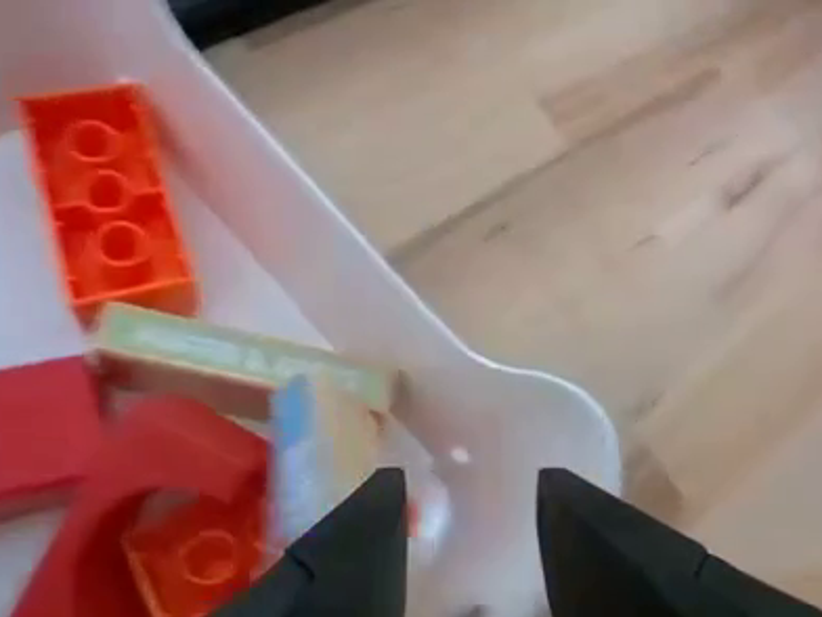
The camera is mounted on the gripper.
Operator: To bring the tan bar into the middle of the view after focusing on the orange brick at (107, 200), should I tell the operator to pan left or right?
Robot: Right
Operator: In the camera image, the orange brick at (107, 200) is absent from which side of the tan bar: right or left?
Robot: Right
